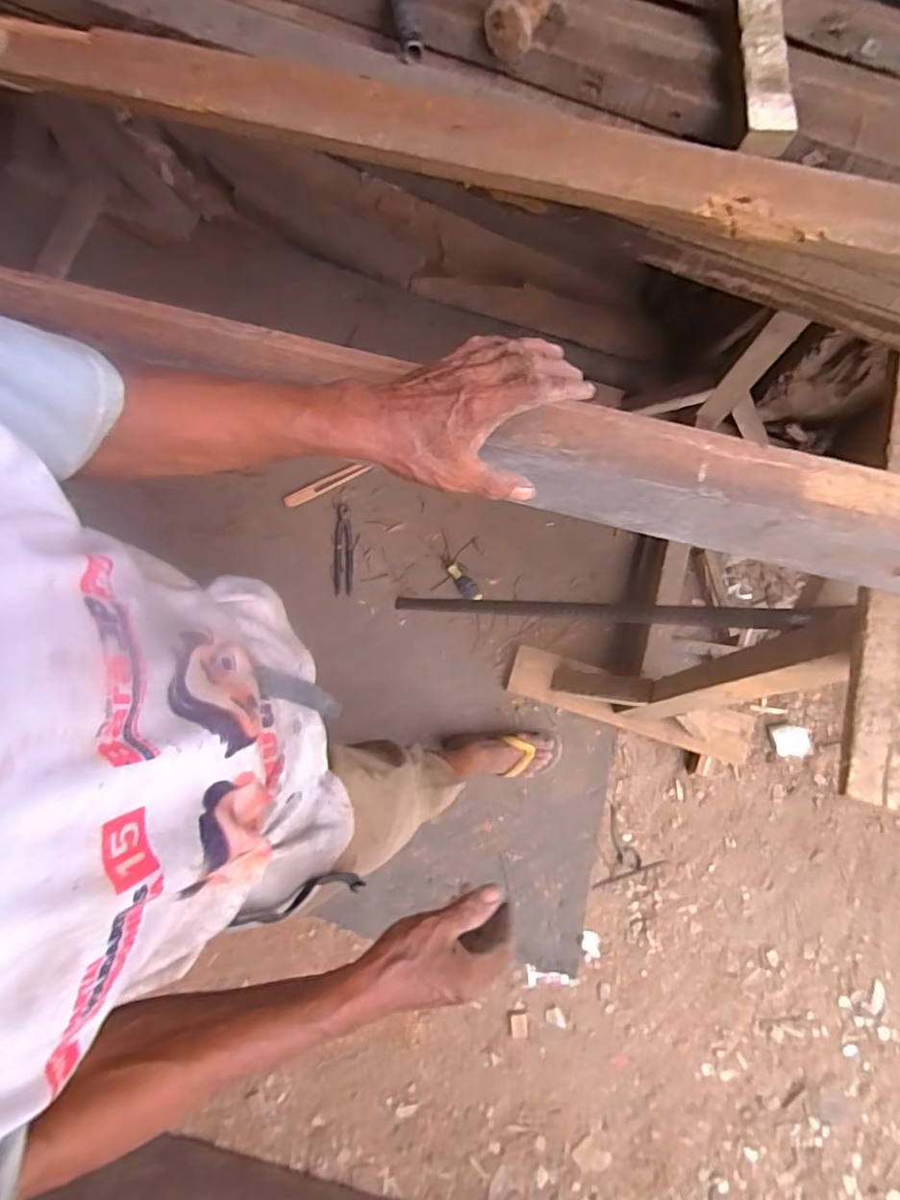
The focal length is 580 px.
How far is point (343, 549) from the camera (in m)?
1.41
